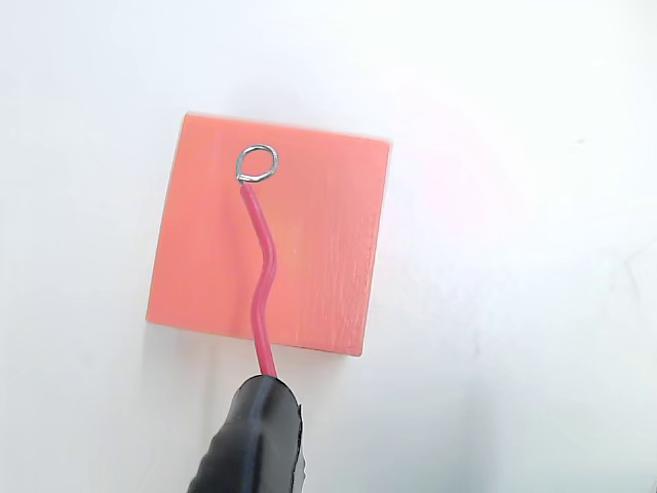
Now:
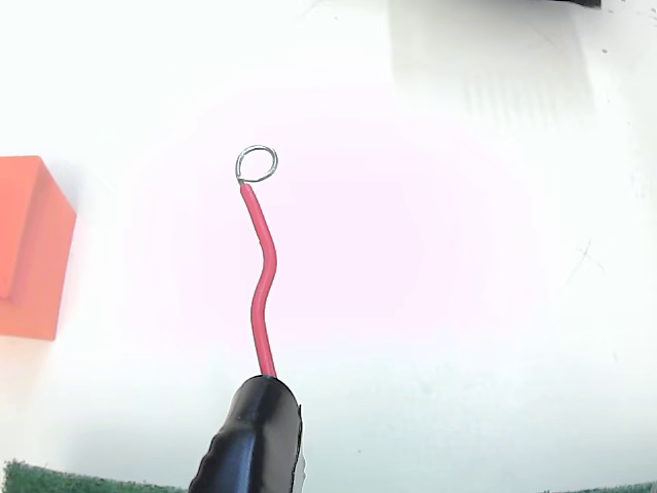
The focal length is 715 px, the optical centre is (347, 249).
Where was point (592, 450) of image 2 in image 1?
out of view
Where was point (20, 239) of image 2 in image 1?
[370, 267]
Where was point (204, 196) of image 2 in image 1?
[537, 177]
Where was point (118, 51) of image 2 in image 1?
out of view
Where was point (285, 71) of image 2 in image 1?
[610, 28]
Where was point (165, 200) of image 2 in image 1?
[490, 175]
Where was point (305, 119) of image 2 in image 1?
[636, 98]
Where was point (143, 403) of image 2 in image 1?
[464, 435]
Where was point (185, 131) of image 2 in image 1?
[506, 83]
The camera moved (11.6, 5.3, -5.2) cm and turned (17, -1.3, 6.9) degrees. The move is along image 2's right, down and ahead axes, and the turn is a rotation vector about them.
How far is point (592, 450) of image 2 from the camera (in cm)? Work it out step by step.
Same point in image 1: out of view, so can't triangulate
Estimated depth ≈ 21.3 cm
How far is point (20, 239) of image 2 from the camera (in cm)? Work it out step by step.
Same point in image 1: (370, 267)
Lens distortion: too large to triangulate
Estimated depth ≈ 20.3 cm
